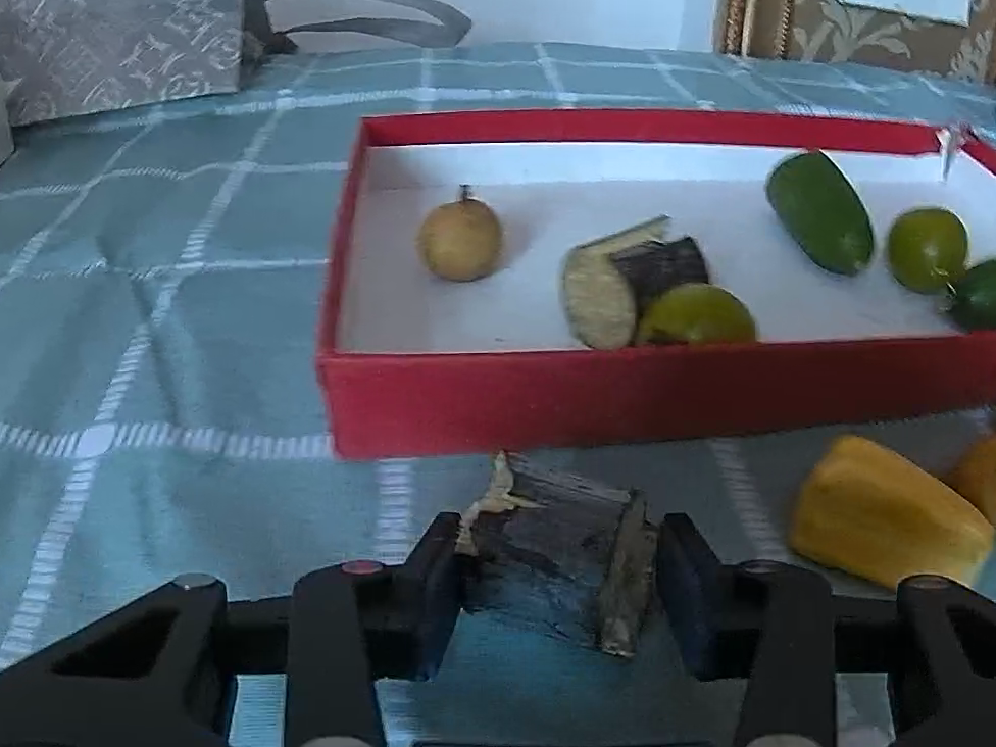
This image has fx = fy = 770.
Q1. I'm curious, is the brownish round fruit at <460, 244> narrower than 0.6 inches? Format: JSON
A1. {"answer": false}

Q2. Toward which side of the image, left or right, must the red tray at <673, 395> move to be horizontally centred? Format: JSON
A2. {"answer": "left"}

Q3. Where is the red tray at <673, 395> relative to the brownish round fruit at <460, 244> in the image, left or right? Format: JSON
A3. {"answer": "right"}

